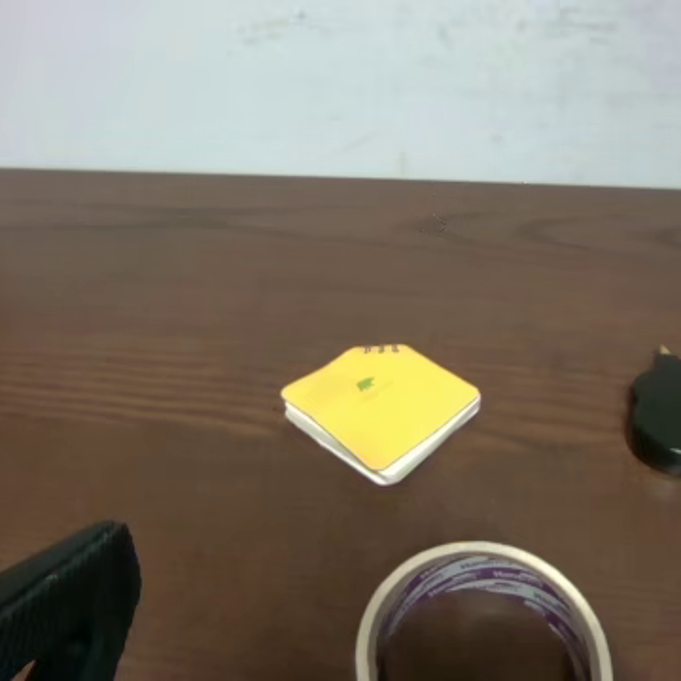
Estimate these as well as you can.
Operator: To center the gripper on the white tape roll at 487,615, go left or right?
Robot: Right!
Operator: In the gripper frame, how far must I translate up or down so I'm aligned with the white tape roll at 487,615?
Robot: Down: 14.1 centimeters.
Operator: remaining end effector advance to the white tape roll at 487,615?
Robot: 10.7 centimeters.
